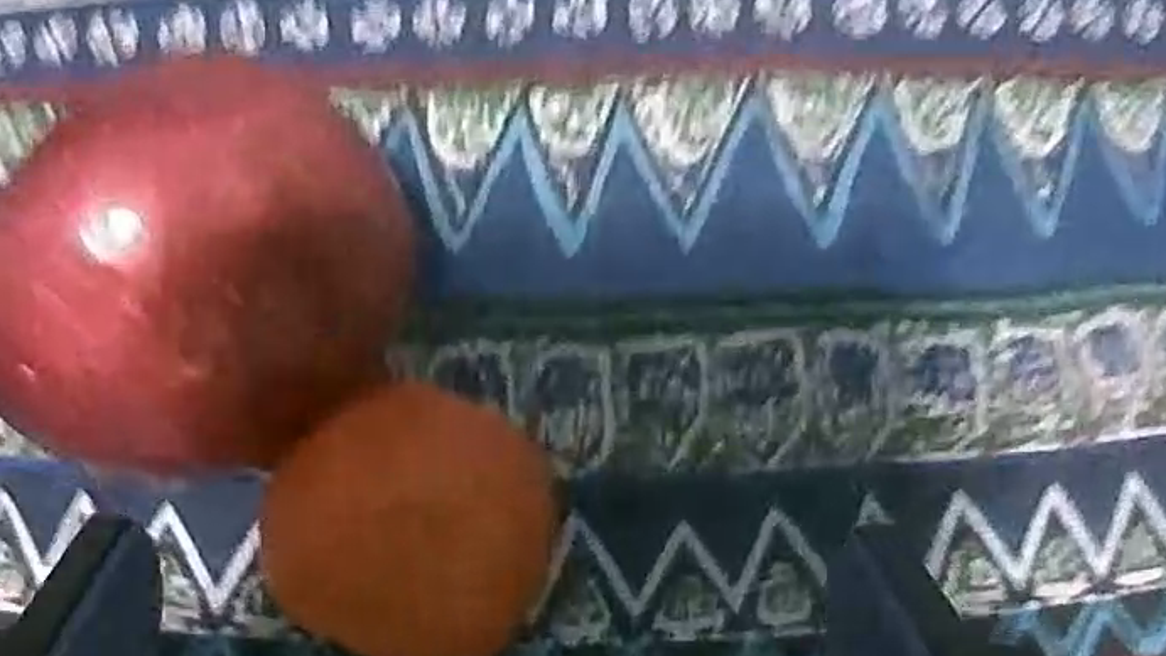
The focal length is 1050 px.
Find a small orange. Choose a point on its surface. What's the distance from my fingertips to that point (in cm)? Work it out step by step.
Where the fingertips would meet: at (493, 556), depth ≈ 12.9 cm
Small orange: at (409, 528), depth ≈ 14.1 cm
Ahead = object depth - fingertip depth = 14.1 - 12.9 = 1.2 cm
Right of the fingertips ≈ -1.2 cm
Down from the fingertips ≈ -0.1 cm
Distance = √(ahead² + right² + down²) = √(1.2² + (-1.2)² + (-0.1)²) = 1.7 cm
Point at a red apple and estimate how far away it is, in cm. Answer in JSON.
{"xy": [186, 265], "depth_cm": 13.4}
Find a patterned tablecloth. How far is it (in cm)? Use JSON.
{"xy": [869, 122], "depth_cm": 19.6}
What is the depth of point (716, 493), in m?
0.18
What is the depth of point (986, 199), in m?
0.19
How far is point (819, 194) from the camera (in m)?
0.19
